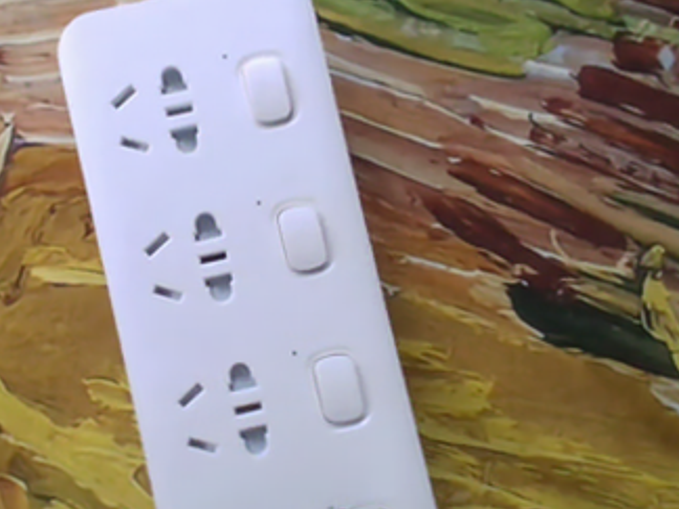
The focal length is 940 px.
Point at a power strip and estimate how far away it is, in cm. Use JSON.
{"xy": [239, 271], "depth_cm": 25.1}
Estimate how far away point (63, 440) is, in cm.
27.4
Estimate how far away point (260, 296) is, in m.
0.25
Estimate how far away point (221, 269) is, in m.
0.25
